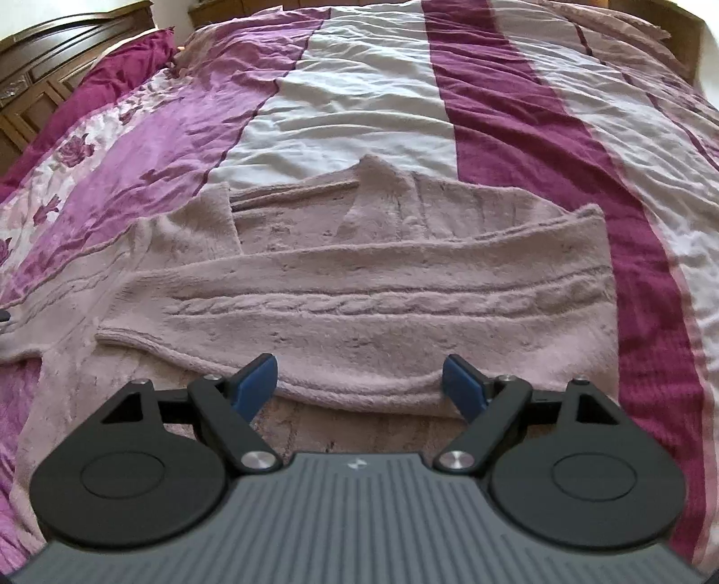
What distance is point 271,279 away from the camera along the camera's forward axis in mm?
238

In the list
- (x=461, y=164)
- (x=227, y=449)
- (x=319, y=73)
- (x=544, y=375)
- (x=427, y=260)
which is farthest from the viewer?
(x=319, y=73)

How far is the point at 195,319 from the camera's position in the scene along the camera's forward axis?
0.745ft

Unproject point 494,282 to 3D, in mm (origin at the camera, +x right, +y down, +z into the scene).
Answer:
(87, 1, 202)

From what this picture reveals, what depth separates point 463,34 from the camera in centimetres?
58.6

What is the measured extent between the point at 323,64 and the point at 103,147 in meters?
0.61

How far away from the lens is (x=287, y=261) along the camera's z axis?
243 mm

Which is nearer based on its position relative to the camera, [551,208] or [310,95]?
[551,208]

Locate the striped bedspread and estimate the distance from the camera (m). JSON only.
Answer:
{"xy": [516, 112], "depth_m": 0.357}

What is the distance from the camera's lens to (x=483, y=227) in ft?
0.79

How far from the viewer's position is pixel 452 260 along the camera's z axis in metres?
0.22

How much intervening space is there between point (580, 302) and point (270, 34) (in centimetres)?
100.2

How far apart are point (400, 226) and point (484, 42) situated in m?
0.61

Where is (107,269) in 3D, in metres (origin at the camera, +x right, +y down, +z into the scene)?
(-0.286, -0.013, 0.304)

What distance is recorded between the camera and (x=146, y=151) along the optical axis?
19.46 inches

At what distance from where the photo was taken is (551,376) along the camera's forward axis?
14.5 cm

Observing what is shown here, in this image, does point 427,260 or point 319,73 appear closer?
point 427,260

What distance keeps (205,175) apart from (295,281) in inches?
9.67

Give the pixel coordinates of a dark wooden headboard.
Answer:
(54, 67)

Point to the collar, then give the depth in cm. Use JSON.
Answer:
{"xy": [372, 179], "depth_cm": 28.5}

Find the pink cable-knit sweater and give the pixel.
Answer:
[359,314]
